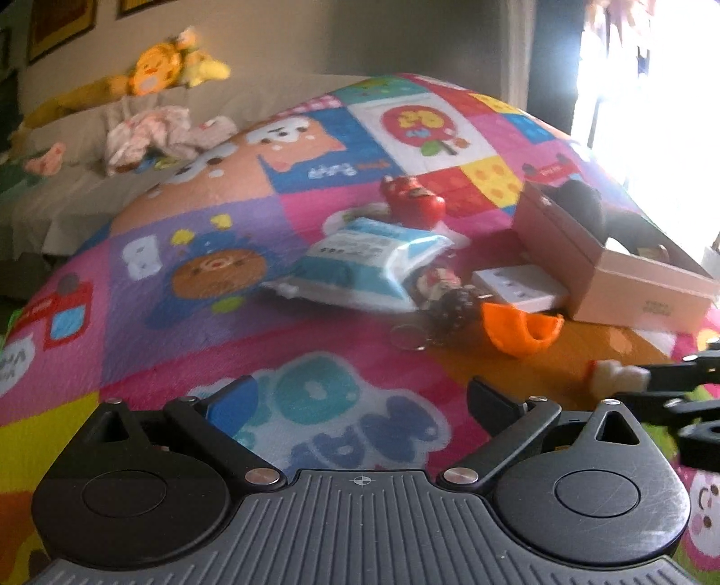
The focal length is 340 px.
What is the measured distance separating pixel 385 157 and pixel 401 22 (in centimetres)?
112.1

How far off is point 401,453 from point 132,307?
8.82 inches

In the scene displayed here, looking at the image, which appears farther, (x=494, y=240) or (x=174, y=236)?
(x=494, y=240)

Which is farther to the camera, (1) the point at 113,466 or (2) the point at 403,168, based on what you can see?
(2) the point at 403,168

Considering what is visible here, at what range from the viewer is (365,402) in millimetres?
171

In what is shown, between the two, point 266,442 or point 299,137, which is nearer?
point 266,442

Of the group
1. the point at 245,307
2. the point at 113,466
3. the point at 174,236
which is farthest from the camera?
the point at 174,236

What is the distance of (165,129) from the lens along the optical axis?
0.862 m

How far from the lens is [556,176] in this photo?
1.674 feet

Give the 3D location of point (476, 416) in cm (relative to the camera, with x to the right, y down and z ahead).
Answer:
(4.5, 4.6, 11.8)

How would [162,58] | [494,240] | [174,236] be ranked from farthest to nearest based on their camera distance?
[162,58] > [494,240] > [174,236]

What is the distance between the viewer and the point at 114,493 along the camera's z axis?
4.5 cm

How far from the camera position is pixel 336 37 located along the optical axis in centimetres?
108.9

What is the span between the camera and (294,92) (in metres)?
1.051

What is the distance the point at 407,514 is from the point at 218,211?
1.110 ft

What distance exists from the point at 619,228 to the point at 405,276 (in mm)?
375

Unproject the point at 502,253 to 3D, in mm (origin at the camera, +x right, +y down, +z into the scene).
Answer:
(153, -47, 335)

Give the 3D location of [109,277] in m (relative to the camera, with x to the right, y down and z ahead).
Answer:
(-0.230, -0.018, 0.246)

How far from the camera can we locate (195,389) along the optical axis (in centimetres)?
16.2

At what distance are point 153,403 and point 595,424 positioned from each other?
0.193 meters

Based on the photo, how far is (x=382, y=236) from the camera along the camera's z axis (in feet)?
0.764

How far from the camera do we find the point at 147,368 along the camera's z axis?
0.172 metres

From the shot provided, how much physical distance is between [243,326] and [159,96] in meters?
1.378
